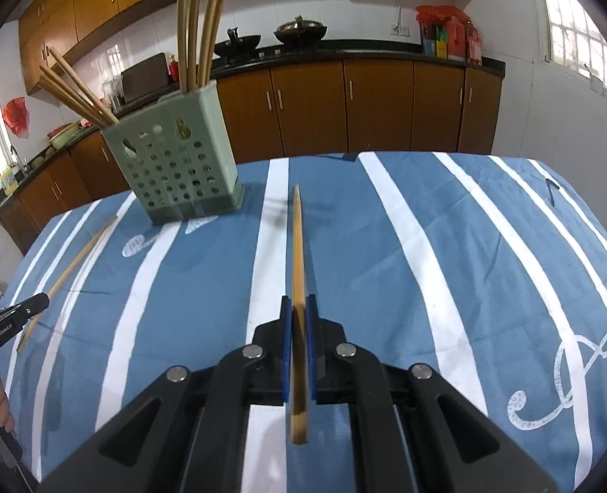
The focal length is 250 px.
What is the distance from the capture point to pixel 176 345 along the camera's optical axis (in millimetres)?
163

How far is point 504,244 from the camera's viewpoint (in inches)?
7.69

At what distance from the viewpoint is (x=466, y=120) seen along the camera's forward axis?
121.2cm

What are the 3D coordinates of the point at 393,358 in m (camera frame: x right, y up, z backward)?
(0.059, -0.074, -0.142)

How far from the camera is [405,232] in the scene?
22.4 centimetres

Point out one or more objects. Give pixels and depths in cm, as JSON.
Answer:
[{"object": "green perforated utensil holder", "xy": [176, 171], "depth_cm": 23.2}]

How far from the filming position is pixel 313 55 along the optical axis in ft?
3.193

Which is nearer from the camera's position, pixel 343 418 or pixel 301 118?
pixel 343 418

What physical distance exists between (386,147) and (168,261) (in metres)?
1.472

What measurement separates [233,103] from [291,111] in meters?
0.321

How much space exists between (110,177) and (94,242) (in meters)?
1.518

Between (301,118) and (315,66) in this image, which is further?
(301,118)

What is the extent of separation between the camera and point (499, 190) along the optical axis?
26.3 cm

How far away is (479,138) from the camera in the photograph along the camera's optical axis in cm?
130.5

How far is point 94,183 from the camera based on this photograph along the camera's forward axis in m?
1.280

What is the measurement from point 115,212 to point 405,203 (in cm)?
43.9

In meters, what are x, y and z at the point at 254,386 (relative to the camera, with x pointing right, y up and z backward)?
(-0.015, -0.043, -0.066)

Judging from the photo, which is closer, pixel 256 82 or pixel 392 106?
pixel 256 82
